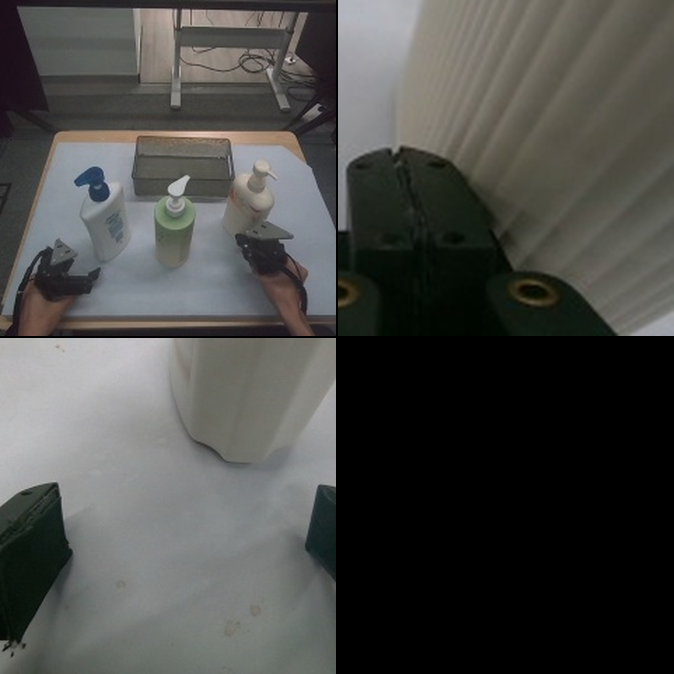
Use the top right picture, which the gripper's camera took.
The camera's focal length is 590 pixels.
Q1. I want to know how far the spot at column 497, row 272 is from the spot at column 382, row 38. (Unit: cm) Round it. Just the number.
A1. 11

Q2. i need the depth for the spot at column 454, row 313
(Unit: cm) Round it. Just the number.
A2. 8

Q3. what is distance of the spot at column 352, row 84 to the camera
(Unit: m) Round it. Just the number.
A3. 0.16

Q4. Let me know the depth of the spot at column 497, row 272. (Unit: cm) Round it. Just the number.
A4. 8

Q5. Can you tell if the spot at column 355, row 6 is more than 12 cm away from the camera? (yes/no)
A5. Yes

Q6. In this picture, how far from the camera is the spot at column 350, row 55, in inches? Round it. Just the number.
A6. 7

